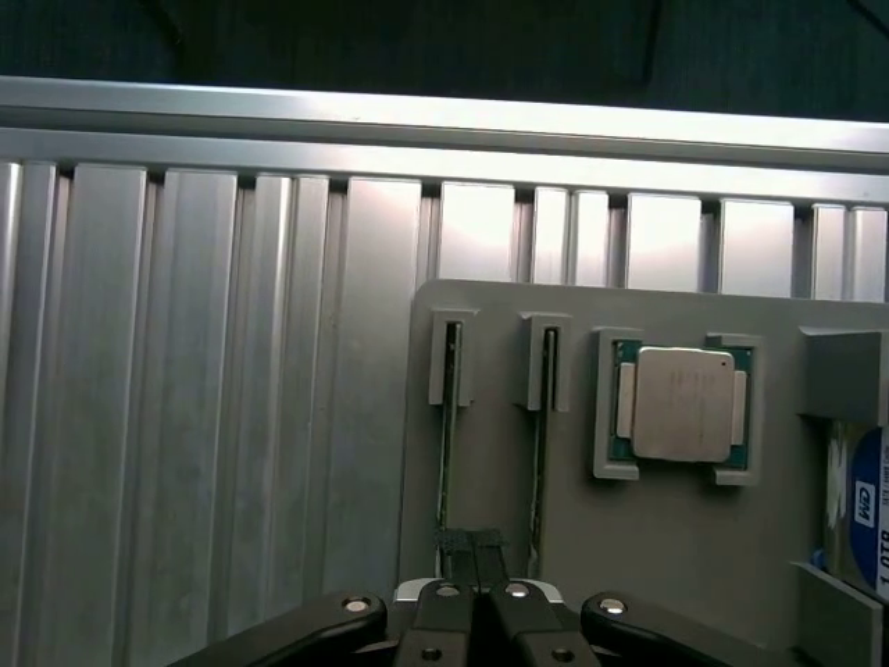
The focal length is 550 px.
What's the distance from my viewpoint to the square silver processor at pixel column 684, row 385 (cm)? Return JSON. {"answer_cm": 20.8}
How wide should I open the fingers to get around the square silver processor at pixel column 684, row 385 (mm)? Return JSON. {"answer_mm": 37}
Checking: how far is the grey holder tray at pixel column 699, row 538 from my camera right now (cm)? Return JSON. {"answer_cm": 21.9}
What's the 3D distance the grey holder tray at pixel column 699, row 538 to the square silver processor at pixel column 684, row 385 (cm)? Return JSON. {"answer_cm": 6.5}
